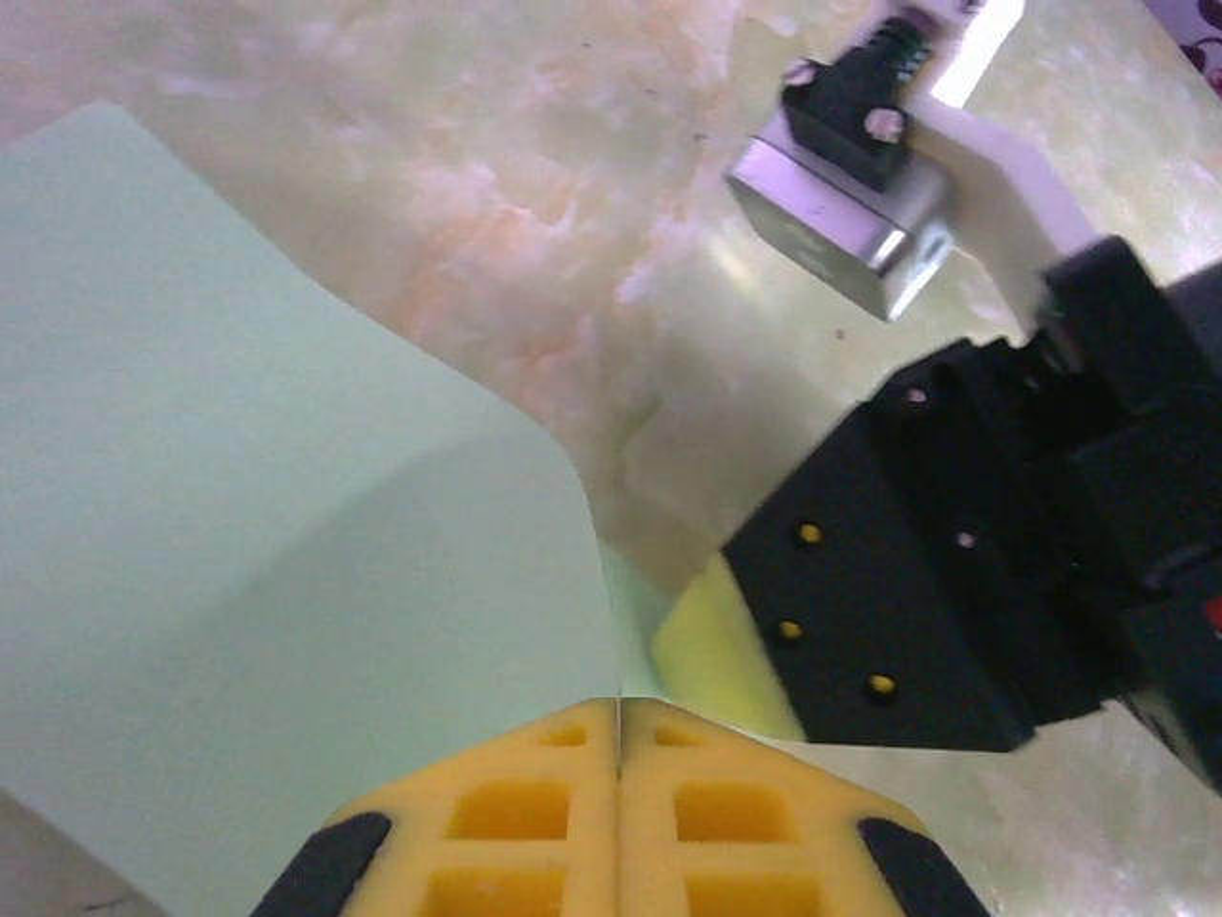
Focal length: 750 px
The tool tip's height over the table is 6.1 cm.
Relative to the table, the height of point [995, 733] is 6.4 cm.
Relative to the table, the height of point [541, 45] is 0.0 cm.
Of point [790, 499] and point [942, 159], point [942, 159] is higher.
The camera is 15.2 cm above the table.
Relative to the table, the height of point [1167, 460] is 10.2 cm.
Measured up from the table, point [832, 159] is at 6.6 cm.
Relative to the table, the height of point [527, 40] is 0.0 cm.
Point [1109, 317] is 10.3 cm above the table.
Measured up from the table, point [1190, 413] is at 10.5 cm.
